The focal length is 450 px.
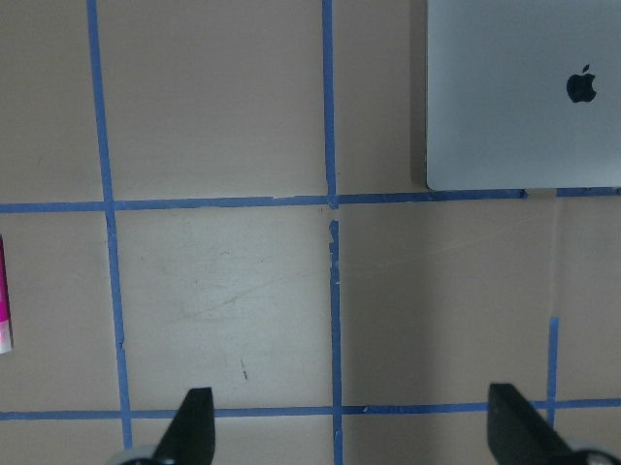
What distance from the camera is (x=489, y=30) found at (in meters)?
0.448

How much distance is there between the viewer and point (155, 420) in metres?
0.518

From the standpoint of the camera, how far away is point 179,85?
1.535 ft

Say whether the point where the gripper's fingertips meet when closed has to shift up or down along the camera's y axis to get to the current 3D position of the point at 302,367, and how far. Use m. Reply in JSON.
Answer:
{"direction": "down", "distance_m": 0.093}

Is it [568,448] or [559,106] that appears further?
[559,106]

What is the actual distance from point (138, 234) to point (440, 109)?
346 millimetres

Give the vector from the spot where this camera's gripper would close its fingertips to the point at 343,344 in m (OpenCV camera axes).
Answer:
(0.022, 0.066, 0.343)

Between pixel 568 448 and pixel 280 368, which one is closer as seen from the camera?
pixel 568 448

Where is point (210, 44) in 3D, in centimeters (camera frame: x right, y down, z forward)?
(-10.6, -19.6, 46.2)

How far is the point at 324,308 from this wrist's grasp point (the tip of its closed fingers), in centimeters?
33.8

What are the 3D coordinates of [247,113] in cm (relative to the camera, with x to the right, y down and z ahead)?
(-6.8, -12.6, 47.1)

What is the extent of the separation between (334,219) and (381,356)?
16.4 cm

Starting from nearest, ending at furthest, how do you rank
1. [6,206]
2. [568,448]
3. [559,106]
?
[568,448] → [559,106] → [6,206]

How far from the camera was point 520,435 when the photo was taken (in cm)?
12.2

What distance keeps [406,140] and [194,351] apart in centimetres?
32.8

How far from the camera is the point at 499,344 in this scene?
500mm

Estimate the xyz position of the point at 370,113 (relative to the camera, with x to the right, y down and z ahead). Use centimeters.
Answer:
(5.9, -12.6, 46.9)

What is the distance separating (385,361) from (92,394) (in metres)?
0.337

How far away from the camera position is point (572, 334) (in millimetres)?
497

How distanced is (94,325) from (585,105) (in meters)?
0.573

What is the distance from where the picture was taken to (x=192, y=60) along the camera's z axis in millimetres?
464

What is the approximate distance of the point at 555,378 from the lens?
0.504 metres

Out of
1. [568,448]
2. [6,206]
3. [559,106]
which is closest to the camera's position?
[568,448]

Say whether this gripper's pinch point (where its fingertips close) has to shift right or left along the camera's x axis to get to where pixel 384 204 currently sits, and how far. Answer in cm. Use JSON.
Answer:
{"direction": "right", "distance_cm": 6.4}

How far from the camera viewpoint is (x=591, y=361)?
501mm

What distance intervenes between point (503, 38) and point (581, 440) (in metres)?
0.454

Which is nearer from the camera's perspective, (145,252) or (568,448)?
(568,448)
